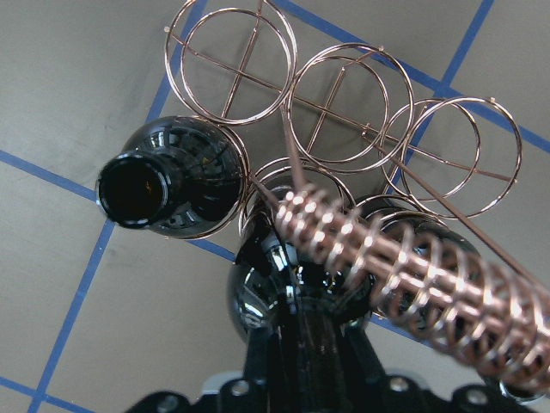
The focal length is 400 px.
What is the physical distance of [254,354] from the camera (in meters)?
0.134

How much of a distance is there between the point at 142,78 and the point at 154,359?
292mm

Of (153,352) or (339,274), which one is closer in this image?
(339,274)

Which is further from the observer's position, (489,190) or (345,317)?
(489,190)

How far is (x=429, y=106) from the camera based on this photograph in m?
0.379

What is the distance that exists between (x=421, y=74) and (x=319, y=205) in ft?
0.975

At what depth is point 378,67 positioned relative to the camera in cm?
37.1

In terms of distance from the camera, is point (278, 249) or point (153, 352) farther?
point (153, 352)

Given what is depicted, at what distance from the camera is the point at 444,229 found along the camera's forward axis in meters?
0.263

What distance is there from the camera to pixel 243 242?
209 mm

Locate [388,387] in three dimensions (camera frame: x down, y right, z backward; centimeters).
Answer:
(5.1, 3.0, -10.9)

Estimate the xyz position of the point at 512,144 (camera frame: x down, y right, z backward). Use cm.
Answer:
(-5.9, 23.0, -39.2)

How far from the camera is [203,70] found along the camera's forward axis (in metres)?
0.366

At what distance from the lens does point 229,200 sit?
22.7cm

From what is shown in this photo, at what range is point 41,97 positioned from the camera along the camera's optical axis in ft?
1.203

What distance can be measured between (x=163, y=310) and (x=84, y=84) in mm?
235

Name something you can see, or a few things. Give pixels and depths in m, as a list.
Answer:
- braided handle (387, 258): 0.131 m

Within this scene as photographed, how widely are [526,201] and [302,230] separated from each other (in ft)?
1.198
